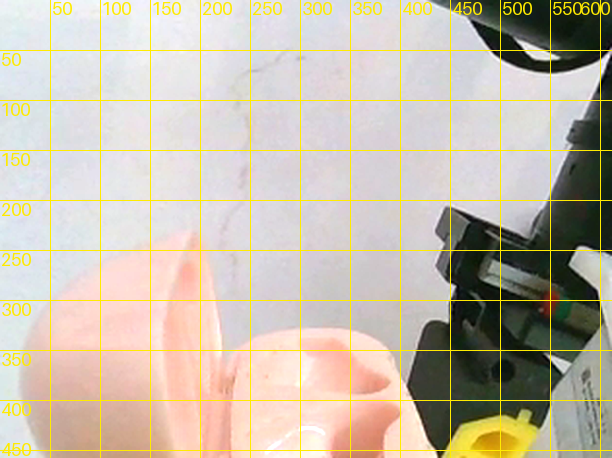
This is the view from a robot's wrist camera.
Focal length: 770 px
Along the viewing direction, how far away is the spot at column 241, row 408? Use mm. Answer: 76 millimetres
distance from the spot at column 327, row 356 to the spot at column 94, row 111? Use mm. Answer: 318 millimetres
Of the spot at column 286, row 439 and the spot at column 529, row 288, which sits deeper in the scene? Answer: the spot at column 529, row 288
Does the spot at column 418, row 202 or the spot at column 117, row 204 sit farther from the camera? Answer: the spot at column 418, row 202
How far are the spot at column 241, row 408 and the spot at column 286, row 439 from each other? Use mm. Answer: 6 millimetres
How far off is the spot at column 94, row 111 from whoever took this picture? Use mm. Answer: 377 millimetres
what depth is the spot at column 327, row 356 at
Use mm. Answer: 87 millimetres
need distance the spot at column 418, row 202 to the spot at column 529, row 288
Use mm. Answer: 203 millimetres
